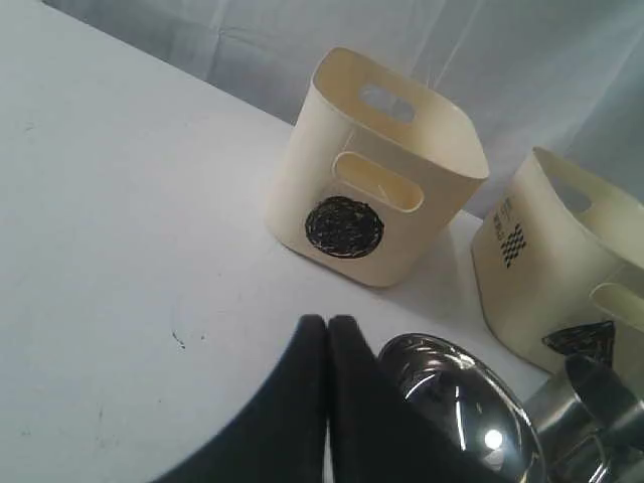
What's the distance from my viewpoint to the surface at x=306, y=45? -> Roughly 72.5 cm.
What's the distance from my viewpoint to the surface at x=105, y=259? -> Roughly 35.5 cm.
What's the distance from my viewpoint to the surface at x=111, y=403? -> Roughly 27.3 cm.
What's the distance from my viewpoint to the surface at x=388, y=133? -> Roughly 62.8 cm.
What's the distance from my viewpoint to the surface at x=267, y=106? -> Roughly 77.8 cm.
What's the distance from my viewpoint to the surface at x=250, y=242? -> Roughly 45.3 cm.
